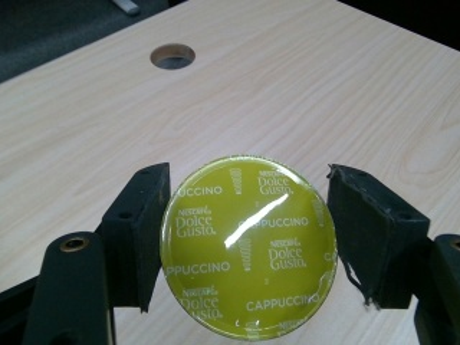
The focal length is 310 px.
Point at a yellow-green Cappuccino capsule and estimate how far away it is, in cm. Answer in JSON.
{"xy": [247, 240], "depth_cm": 7.7}
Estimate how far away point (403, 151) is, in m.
0.27
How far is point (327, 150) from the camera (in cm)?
27.3
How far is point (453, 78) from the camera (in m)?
0.34
